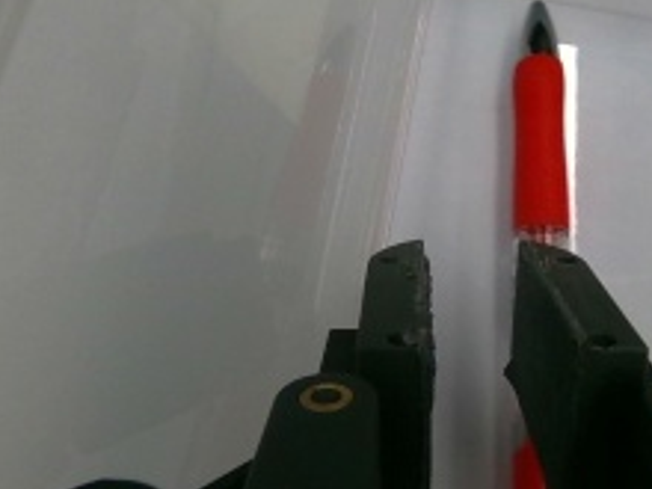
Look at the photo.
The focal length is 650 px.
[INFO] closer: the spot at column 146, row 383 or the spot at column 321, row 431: spot at column 321, row 431
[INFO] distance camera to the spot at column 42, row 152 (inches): 6
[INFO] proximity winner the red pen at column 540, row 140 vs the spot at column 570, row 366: spot at column 570, row 366
